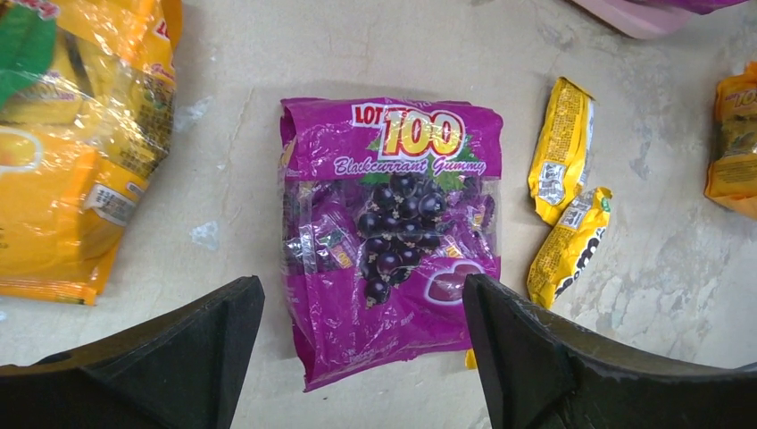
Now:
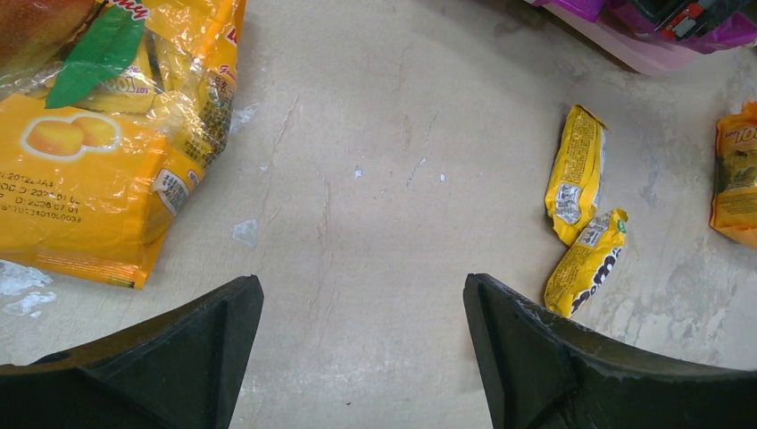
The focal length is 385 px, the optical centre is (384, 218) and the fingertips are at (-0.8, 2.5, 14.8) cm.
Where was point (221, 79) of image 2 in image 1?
[155, 79]
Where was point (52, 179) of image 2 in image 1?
out of view
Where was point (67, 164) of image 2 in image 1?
out of view
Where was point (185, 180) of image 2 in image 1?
[124, 193]
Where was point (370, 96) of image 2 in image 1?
[333, 82]
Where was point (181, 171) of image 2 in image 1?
[118, 184]
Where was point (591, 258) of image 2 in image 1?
[574, 241]
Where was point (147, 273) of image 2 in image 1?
[98, 288]
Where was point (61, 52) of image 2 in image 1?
out of view
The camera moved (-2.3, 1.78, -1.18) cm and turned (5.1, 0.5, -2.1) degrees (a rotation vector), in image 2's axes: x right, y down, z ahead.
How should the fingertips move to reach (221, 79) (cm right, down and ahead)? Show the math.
Same point in image 1: (155, 79)
Lens distortion: small
Corrected for the turn = (155, 79) rotated by (-5.1, -0.5, 2.1) degrees = (162, 108)
Parallax in x = 162 - 221 = -59 px
Pixels from centre = 162 - 384 = -222 px
Depth = (focal length × move right - pixels from centre × move ahead) / parallax = (385 × (-2.3) - (-222) × (-1.18)) / (-59) = (-885.5 - 261.96) / (-59) = -1147.46 / (-59) = 19.4 cm
Right of the camera = (x - centre x) × depth / focal length = (221 - 384) × 19.4 / 385 = -8.2 cm
Down from the camera = (y - centre y) × depth / focal length = (79 - 218) × 19.4 / 385 = -7.0 cm
Offset = (right, down, depth) - fingertips = (-8.2, -7.0, 19.4) - (-0.8, 2.5, 14.8) = (-7.4, -9.5, 4.6) cm
Between the fingers? no
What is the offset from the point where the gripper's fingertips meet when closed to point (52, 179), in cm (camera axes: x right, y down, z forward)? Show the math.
Same point in image 1: out of view, so can't triangulate
Depth by eye ≈ 15.4 cm
Right of the camera ≈ -13.5 cm
Down from the camera ≈ -1.6 cm
Offset = (right, down, depth) - fingertips = (-13.5, -1.6, 15.4) - (-0.8, 2.5, 14.8) = (-12.7, -4.1, 0.6) cm
Between the fingers? no
